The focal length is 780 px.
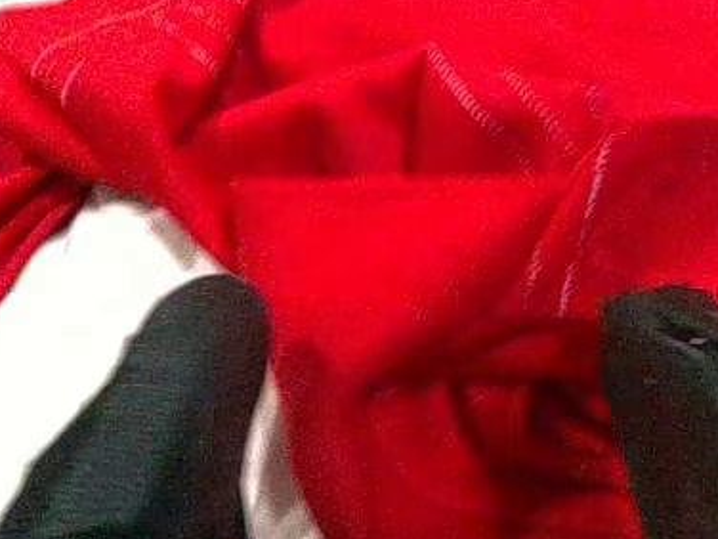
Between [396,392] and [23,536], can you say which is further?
[396,392]

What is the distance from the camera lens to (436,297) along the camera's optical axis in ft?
0.38

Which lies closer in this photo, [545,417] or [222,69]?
[545,417]

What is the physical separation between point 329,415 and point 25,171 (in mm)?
104

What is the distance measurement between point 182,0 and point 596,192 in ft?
0.33

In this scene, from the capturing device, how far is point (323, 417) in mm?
118

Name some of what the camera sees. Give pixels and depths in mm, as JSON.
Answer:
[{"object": "red shirt", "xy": [520, 150], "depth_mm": 125}]

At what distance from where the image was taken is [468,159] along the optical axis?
13.0 cm

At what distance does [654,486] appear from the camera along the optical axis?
87 millimetres

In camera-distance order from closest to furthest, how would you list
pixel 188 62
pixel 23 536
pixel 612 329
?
pixel 23 536 < pixel 612 329 < pixel 188 62

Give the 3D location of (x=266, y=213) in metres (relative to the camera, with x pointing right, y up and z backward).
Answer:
(-0.016, 0.010, -0.139)

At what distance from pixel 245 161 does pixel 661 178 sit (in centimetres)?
7.4

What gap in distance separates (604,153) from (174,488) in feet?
0.25

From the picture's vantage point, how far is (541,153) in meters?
0.12

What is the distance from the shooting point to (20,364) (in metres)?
0.16

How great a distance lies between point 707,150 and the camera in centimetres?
11.1

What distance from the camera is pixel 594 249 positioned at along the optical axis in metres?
0.12

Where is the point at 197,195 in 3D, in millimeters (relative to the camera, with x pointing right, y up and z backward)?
(-30, 13, -144)
